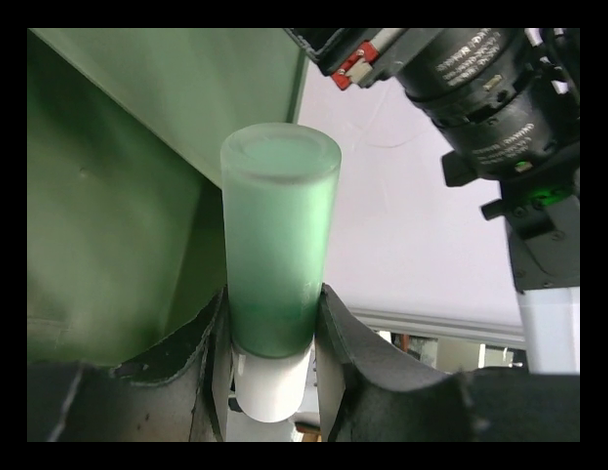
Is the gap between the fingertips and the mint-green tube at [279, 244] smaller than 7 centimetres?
yes
